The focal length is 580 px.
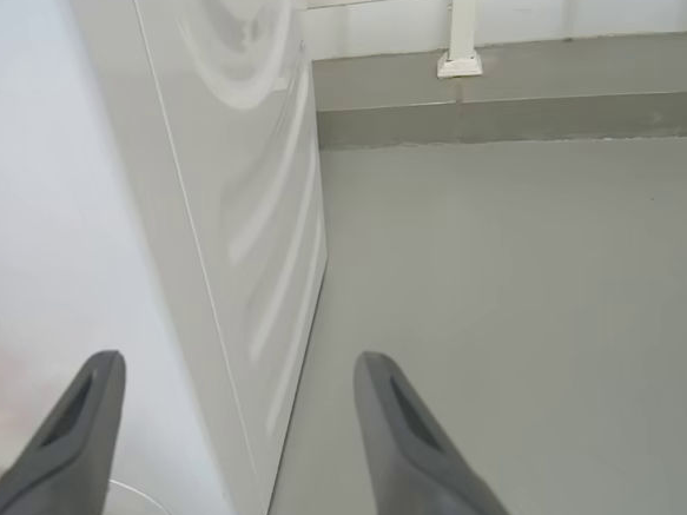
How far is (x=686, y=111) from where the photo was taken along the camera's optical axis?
877mm

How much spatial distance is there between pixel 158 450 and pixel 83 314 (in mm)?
119

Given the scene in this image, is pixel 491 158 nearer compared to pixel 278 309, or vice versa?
pixel 278 309

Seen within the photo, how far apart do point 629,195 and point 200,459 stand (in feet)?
2.176

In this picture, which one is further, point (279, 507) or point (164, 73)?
point (279, 507)

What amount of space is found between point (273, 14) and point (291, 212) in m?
0.163

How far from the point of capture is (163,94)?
24.8 centimetres

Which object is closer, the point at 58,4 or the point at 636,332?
the point at 58,4

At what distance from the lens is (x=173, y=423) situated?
319mm

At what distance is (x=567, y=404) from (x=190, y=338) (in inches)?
15.22

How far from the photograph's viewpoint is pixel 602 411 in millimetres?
545

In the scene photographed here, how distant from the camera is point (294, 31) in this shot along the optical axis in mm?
496

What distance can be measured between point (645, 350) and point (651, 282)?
0.334ft

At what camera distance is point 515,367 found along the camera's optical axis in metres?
0.589

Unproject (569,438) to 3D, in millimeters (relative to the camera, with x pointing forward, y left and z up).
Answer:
(525, -186, -153)

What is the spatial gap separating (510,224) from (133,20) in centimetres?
61.9

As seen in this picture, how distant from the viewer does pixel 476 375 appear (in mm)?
584

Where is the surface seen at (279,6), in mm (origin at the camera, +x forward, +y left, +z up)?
(445, 50, 194)

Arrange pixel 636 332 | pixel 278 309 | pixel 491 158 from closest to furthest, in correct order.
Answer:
pixel 278 309, pixel 636 332, pixel 491 158

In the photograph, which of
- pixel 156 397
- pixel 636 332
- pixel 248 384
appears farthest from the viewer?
pixel 636 332

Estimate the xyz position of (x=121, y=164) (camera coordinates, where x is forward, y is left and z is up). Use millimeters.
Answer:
(218, 88, 38)

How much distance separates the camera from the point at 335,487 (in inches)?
19.42

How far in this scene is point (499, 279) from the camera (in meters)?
0.689
